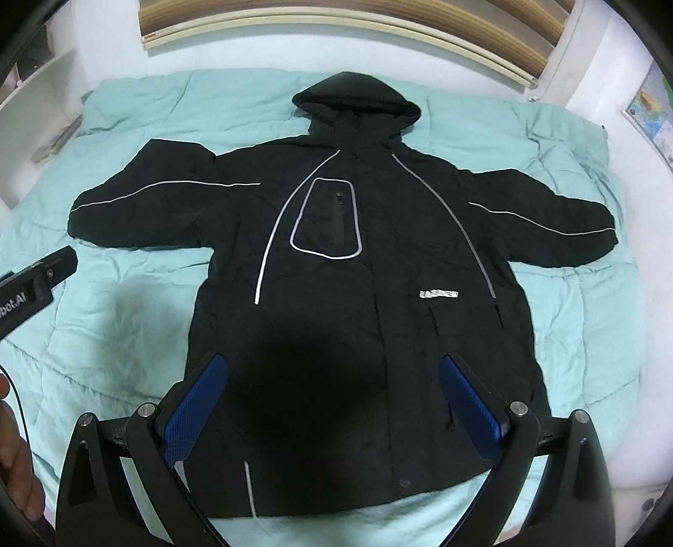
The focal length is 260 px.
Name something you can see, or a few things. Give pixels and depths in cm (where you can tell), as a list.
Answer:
- teal duvet (589, 336)
- wooden headboard (357, 21)
- map (651, 112)
- large black hooded jacket (357, 261): 38.1 cm

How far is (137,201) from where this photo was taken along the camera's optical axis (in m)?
0.320

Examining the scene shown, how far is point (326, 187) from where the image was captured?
43.7 cm

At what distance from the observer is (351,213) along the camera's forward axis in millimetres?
420

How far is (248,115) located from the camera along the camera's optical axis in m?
0.518

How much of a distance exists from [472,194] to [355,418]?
482 mm

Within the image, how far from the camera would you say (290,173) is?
0.436 meters

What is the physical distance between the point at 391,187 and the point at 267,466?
489mm

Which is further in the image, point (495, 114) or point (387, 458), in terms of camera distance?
point (495, 114)

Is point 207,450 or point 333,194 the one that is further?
point 333,194

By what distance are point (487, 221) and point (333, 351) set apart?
394 mm

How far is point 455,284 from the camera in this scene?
389 mm

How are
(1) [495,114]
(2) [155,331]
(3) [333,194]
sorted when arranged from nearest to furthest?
(2) [155,331], (3) [333,194], (1) [495,114]

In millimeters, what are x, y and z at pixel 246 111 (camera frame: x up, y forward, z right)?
(427, 521, -229)

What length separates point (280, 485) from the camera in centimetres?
22.1

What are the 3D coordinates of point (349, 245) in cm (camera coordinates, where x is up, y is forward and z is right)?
(5.4, 39.1, 1.8)

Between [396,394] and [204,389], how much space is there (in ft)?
0.865

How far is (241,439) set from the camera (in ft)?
0.800
